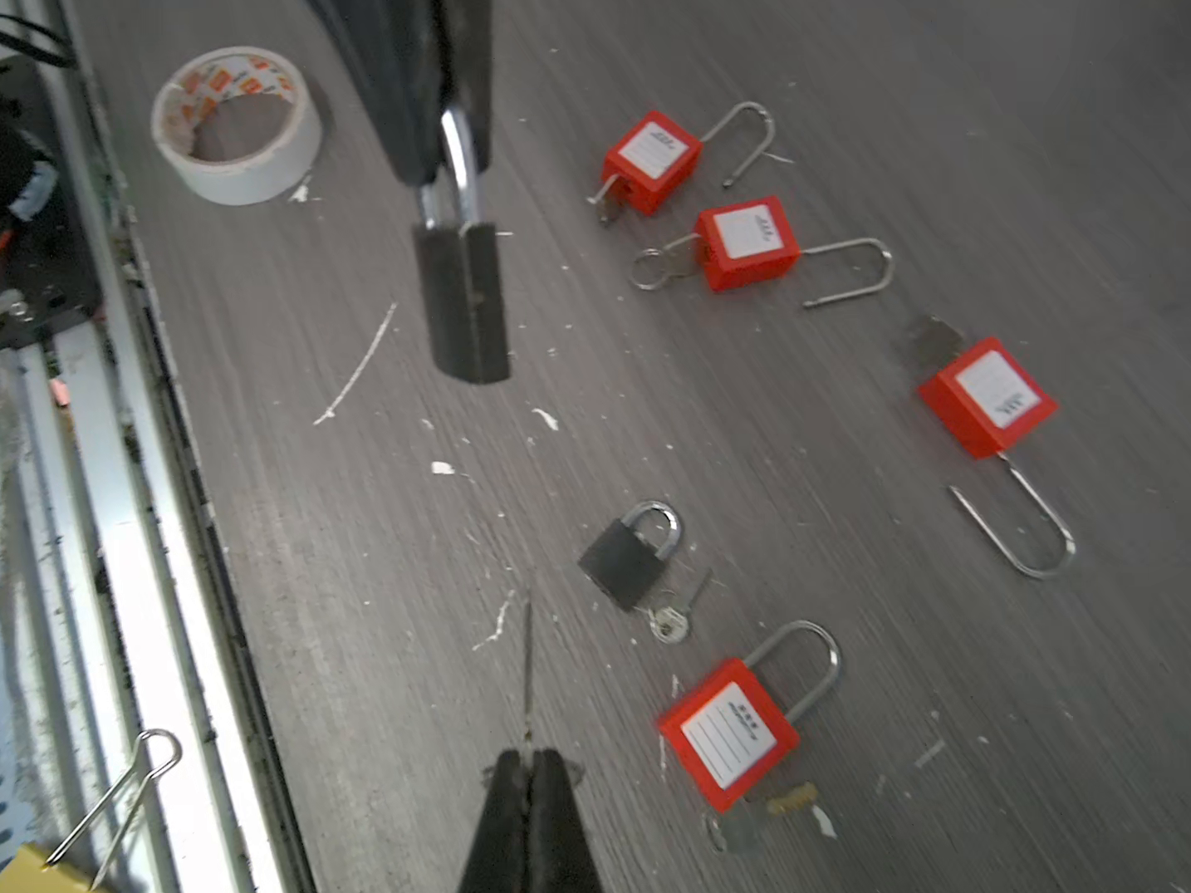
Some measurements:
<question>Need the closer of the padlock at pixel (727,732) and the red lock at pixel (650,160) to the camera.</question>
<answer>The padlock</answer>
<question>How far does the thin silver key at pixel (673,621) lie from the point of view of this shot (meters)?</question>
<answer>0.266 m</answer>
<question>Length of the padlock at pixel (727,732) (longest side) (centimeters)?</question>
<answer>9.2 cm</answer>
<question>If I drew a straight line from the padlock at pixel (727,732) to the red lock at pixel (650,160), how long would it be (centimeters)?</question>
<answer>28.1 cm</answer>
